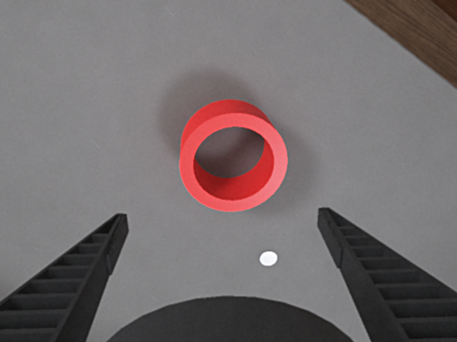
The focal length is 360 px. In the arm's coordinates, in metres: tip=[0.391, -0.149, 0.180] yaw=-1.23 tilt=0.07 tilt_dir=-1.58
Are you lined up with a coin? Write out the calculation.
Coin: pixel (268, 257)
Going straight down, the gripper lands at: (209, 129)
Offset right in the image ≈ 0.067 m
Offset up in the image ≈ -0.186 m
Image right, in the arm's axes = (cos(yaw), sin(yaw)) = (cos(-1.23), sin(-1.23)) = (0.334, -0.942)
Image up, in the arm's axes = (-sin(yaw), cos(yaw)) = (0.942, 0.334)
Move = offset right · image right + offset up · image up = 0.067 · (0.334, -0.942) + (-0.186) · (0.942, 0.334) = (-0.153, -0.125) m
Target = tip + move = (0.391, -0.149) + (-0.153, -0.125) = (0.238, -0.274) m
Distance to move = √((-0.153)² + (-0.125)²) = 0.198 m
Lined up (within 0.02 m)? 0.198 ≥ 0.02, so no
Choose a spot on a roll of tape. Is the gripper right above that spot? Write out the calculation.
Roll of tape: pixel (244, 184)
Going straight down, the gripper lands at: (209, 129)
Offset right in the image ≈ 0.035 m
Offset up in the image ≈ -0.072 m
Image right, in the arm's axes = (cos(yaw), sin(yaw)) = (cos(-1.23), sin(-1.23)) = (0.334, -0.942)
Image up, in the arm's axes = (-sin(yaw), cos(yaw)) = (0.942, 0.334)
Move = offset right · image right + offset up · image up = 0.035 · (0.334, -0.942) + (-0.072) · (0.942, 0.334) = (-0.056, -0.057) m
Target = tip + move = (0.391, -0.149) + (-0.056, -0.057) = (0.335, -0.206) m
Distance to move = √((-0.056)² + (-0.057)²) = 0.080 m
Lined up (within 0.02 m)? 0.080 ≥ 0.02, so no
